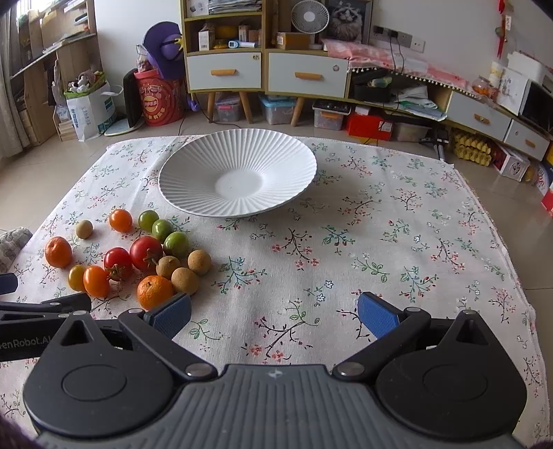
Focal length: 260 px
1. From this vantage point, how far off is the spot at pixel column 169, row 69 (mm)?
It's about 1045 millimeters away.
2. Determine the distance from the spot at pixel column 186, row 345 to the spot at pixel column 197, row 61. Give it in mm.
About 1224 millimeters, straight-line.
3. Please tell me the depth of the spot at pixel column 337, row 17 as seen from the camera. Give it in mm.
Depth: 931 millimeters.
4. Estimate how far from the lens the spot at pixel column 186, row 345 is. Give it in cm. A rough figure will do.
21 centimeters or so.
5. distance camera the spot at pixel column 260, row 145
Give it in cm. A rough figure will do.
Around 39 centimeters.
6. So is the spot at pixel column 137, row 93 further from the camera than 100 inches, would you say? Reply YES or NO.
NO
